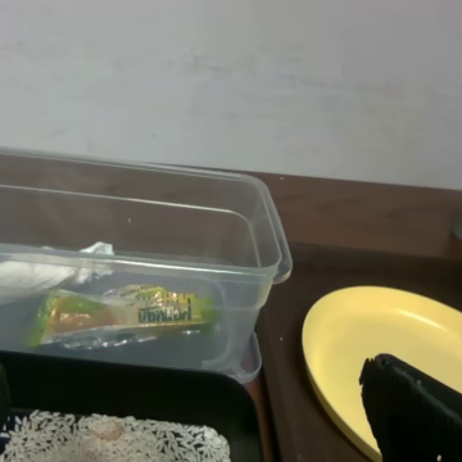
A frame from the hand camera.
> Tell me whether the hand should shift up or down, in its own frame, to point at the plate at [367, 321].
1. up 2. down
2
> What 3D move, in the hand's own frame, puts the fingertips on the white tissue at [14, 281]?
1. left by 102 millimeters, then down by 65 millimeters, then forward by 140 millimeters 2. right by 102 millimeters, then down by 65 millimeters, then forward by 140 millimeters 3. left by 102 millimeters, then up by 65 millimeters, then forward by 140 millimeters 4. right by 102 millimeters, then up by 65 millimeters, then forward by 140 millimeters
1
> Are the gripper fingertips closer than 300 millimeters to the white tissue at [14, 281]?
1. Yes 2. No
1
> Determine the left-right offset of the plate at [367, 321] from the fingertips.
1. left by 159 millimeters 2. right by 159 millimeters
2
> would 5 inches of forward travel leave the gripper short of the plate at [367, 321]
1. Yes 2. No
1
